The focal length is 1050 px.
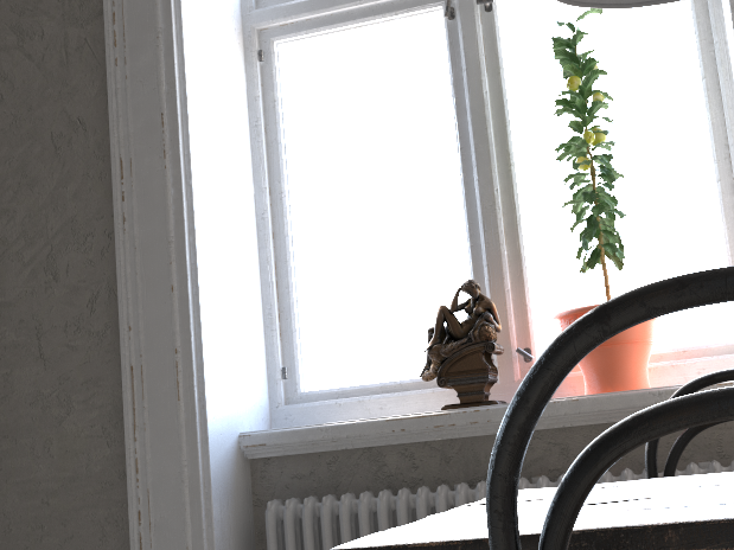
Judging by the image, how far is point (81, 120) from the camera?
9.28ft

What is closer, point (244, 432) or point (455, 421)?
point (455, 421)

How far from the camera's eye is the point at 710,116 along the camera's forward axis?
8.74ft

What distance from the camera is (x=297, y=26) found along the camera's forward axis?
10.2 ft

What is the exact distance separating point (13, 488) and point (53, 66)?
112cm

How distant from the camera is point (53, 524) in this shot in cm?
269

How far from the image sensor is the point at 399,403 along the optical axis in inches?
111

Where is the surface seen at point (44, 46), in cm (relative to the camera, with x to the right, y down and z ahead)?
(-87, -62, 290)

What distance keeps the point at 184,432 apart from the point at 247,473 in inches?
10.1

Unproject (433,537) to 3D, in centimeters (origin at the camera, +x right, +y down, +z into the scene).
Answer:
(7, 26, 104)

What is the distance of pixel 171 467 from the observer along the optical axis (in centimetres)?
257

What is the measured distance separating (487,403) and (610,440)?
183cm

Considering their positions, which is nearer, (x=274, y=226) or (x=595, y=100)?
(x=595, y=100)

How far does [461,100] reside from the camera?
290 cm

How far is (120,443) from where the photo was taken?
2.66 meters

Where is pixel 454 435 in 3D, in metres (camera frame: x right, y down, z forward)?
(0.22, 0.40, 2.57)

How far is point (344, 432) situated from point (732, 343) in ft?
3.26

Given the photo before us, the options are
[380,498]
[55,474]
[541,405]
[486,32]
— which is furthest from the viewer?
[486,32]

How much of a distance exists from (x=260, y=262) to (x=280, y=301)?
13cm

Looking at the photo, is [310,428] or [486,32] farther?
[486,32]

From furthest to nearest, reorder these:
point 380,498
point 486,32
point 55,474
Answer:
point 486,32 → point 55,474 → point 380,498

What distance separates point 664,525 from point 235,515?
186cm

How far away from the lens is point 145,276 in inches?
105
